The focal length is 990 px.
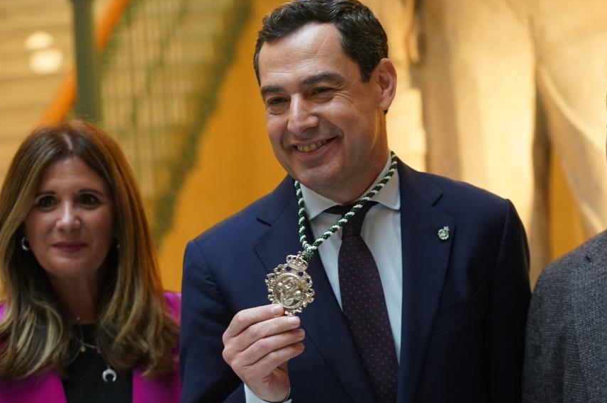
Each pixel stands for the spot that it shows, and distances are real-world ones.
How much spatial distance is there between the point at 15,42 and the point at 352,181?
4780mm

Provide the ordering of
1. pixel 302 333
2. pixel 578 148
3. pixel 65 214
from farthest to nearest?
pixel 578 148 > pixel 65 214 > pixel 302 333

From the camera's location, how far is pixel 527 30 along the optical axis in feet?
14.2

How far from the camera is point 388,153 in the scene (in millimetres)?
2509

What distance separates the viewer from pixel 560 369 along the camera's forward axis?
239 centimetres

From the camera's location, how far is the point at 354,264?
7.81 ft

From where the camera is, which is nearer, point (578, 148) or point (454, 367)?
point (454, 367)

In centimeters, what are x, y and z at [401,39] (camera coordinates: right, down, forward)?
(46, -76, 465)

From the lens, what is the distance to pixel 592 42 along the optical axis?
4.10 m

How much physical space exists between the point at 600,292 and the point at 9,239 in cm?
169

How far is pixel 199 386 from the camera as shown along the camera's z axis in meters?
2.40

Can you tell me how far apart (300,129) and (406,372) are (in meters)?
0.61

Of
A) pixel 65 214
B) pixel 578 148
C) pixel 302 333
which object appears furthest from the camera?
pixel 578 148

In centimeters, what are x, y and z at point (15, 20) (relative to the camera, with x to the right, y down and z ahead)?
(-193, -121, 667)

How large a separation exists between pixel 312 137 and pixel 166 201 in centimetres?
387

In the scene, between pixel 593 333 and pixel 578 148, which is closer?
pixel 593 333

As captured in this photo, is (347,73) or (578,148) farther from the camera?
(578,148)

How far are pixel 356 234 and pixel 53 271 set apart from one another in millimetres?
1025

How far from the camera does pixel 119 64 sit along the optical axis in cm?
615

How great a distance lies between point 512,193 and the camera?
14.4 feet

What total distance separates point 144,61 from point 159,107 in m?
0.30

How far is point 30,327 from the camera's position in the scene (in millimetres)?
2920

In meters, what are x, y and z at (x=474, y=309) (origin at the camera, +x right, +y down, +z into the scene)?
(0.41, 0.26, 2.39)
